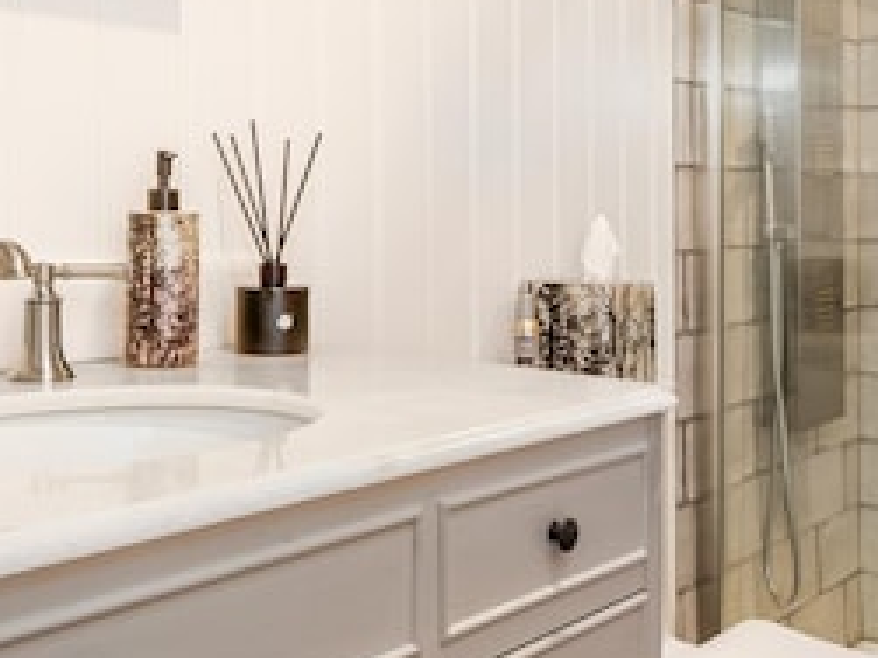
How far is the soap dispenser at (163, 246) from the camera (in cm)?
133.3
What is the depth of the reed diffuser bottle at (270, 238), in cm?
151.1
